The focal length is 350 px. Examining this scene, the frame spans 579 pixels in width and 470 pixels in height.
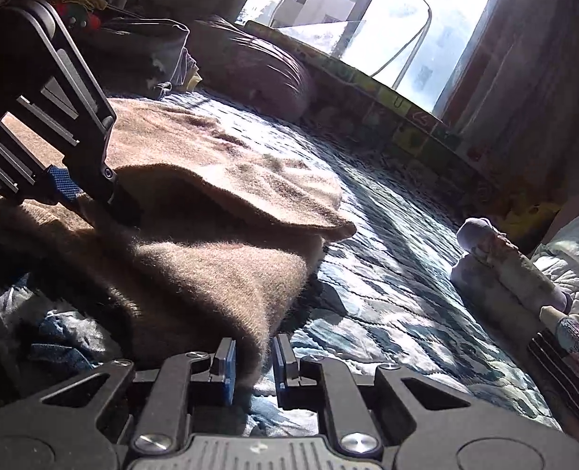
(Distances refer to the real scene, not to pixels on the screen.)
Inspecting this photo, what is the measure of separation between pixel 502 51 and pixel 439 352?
78.09 inches

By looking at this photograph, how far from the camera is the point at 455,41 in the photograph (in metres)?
1.636

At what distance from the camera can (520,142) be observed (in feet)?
5.215

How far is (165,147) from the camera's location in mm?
352

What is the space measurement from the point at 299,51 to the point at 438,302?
5.712 feet

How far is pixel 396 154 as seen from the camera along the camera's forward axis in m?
1.839

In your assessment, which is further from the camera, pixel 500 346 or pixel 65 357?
pixel 500 346

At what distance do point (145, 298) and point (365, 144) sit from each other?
6.081 feet

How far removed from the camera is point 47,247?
16.0 centimetres

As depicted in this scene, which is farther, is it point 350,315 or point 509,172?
point 509,172

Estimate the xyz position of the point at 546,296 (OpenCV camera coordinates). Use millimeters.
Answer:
(393, 83, 420)

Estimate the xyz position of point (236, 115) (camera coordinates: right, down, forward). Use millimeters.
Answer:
(-142, -333, 922)

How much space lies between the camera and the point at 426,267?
522 millimetres

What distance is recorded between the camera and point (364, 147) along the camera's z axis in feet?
6.114

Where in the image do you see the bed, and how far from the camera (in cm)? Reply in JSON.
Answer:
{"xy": [392, 298], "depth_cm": 33.4}

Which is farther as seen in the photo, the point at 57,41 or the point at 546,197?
the point at 546,197

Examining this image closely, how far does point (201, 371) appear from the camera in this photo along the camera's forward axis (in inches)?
3.63

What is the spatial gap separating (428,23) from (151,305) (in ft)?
6.758
